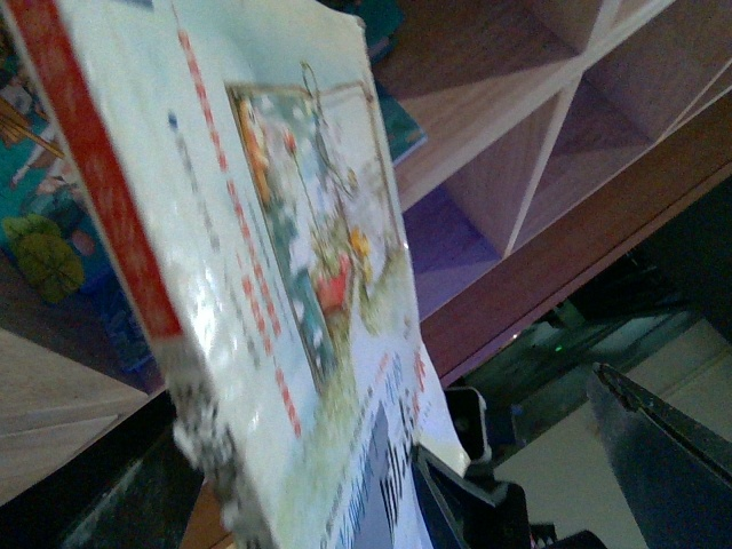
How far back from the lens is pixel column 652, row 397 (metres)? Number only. 0.087
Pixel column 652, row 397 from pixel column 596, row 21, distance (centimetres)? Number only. 25.9
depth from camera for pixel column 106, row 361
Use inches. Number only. 10.5
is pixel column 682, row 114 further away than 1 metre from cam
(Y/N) N
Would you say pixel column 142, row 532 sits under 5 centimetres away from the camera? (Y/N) N
